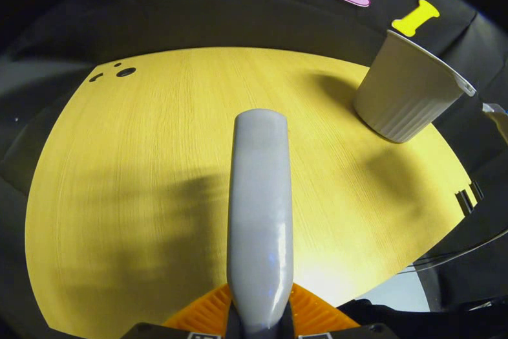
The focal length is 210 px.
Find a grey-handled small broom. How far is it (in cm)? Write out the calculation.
Position in the image: (260, 212)
Edges: (227, 263), (293, 263)
Apparent span = 293 − 227 = 66 px
True span ≈ 3.5 cm
Distance = focal length × true span ÷ apparent span = 210 × 3.5 ÷ 66 = 11.1 cm
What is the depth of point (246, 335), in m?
0.087
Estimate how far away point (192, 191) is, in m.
0.243
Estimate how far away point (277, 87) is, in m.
0.378
